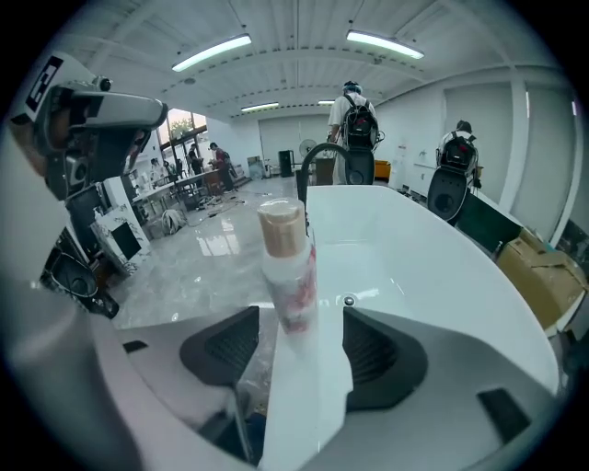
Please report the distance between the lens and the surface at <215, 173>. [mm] 3734 mm
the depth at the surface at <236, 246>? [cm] 151.1 cm
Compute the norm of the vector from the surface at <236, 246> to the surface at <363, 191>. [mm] 1386 mm
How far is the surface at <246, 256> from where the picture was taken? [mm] 1340 mm
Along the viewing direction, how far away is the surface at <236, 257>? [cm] 133.7 cm
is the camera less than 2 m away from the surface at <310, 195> yes
